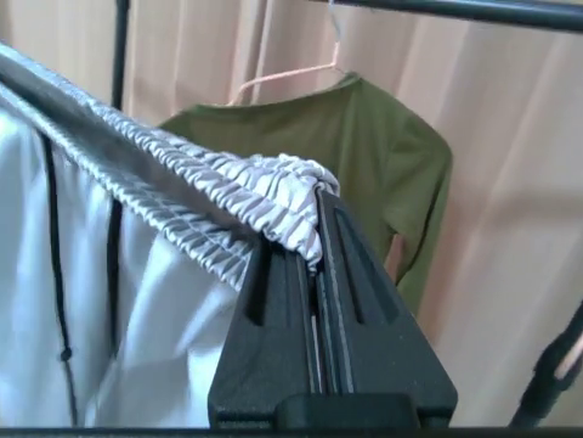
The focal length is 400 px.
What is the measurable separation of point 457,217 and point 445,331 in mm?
203

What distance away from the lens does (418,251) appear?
556mm

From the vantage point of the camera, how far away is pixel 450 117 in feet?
1.774

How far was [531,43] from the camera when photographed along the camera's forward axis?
47.3 centimetres

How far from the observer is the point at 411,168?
0.516 m

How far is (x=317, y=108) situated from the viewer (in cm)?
50.8

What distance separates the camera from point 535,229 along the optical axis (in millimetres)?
547

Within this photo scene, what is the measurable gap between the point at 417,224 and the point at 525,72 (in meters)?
0.225

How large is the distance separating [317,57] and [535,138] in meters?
0.313

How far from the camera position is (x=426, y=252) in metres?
0.556

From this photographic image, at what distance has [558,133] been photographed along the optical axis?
1.623ft

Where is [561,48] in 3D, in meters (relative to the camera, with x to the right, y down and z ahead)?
(0.313, -0.198, 0.463)

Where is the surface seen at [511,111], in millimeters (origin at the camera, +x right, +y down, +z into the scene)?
(280, -137, 507)

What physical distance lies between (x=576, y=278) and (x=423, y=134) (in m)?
0.293

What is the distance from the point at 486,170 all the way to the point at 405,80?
0.166 metres

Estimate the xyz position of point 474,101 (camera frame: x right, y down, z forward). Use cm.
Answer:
(23.9, -15.3, 52.0)

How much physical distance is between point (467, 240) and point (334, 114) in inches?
10.78

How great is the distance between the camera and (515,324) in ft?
1.989
